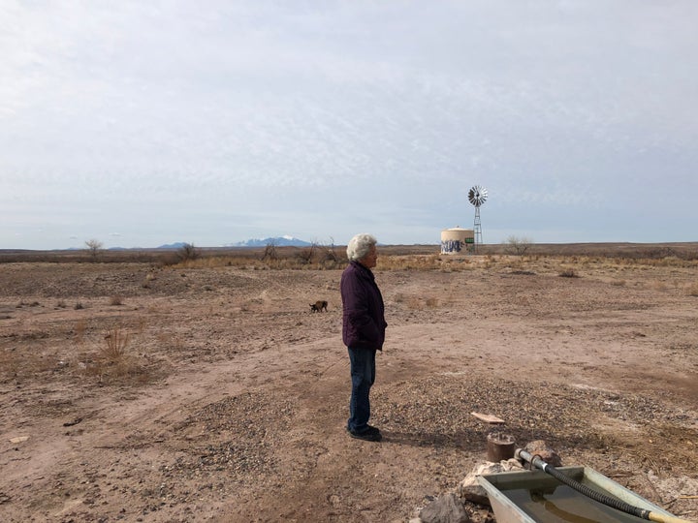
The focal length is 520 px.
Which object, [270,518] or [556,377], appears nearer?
[270,518]

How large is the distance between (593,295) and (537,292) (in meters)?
1.92

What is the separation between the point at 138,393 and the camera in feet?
21.0

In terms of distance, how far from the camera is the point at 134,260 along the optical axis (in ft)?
186

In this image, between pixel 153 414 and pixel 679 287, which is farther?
pixel 679 287

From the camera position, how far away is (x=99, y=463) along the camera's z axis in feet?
14.3

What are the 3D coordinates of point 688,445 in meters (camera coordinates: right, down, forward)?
(3.20, 1.73, 4.86)

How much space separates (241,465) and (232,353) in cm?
456

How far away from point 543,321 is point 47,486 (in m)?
11.2

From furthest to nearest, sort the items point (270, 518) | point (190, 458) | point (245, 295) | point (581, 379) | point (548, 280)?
point (548, 280) > point (245, 295) > point (581, 379) > point (190, 458) > point (270, 518)

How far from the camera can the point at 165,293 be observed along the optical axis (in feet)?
61.3

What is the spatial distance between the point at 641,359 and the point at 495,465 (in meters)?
5.85

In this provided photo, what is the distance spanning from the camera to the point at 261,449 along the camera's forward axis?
15.3 feet

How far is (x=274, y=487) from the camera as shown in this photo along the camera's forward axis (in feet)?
13.0

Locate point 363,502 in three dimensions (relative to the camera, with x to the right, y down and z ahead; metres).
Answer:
(0.10, 1.77, 3.79)

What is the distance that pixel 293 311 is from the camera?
14.3 m

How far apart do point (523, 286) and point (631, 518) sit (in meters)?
18.2

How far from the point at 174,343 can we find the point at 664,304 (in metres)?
14.2

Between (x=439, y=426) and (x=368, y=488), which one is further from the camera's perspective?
(x=439, y=426)

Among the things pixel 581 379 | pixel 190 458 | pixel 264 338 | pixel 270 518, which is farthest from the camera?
pixel 264 338

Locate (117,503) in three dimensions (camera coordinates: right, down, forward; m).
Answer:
(-1.66, 1.74, 3.70)

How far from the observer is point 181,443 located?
4.81 meters

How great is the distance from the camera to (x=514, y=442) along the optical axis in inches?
165
